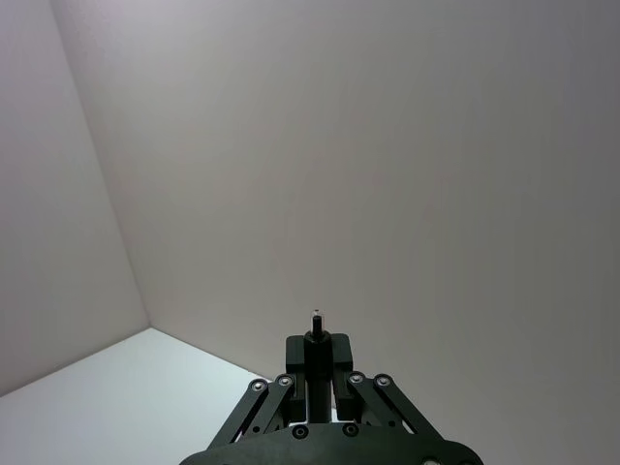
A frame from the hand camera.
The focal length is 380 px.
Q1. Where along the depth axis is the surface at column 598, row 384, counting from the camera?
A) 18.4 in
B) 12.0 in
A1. B)

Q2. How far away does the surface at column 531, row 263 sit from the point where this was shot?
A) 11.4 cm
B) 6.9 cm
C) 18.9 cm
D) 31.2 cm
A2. D)

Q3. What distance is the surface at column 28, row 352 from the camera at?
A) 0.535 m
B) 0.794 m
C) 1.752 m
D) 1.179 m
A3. B)

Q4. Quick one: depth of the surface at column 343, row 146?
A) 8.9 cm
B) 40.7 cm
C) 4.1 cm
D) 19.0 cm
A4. B)

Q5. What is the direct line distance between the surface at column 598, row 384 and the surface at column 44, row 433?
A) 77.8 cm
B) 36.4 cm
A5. A)

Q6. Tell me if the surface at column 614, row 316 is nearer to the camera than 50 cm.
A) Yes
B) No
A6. A)

